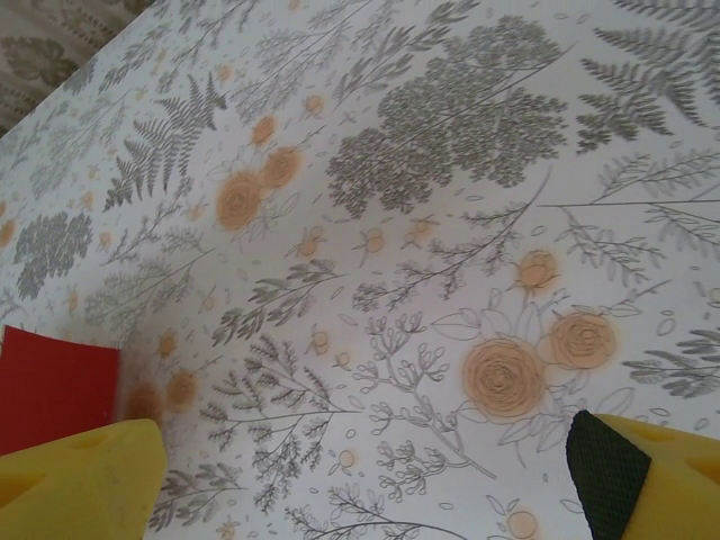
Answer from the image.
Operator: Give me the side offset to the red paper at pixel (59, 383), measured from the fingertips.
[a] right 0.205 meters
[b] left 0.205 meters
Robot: b
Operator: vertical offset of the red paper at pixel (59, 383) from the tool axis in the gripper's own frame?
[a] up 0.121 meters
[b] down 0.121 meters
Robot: b
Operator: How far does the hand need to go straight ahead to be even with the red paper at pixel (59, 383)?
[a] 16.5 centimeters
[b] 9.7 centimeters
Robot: a
